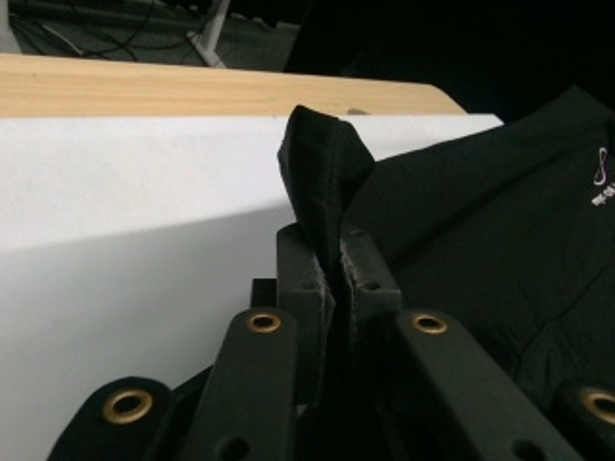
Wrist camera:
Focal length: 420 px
Along the optical axis, point column 356, row 25 is offset behind point column 206, row 131 by 112.9 cm.
The estimated depth of point column 145, row 22 from the camera is 163.5 cm.
Of point column 150, row 187 and point column 539, row 79, the one in front from the camera's view is point column 150, row 187.
Point column 81, row 110 is at a depth of 27.4 cm.
Relative to the camera, point column 260, row 314 sits at a depth of 7.4 cm.
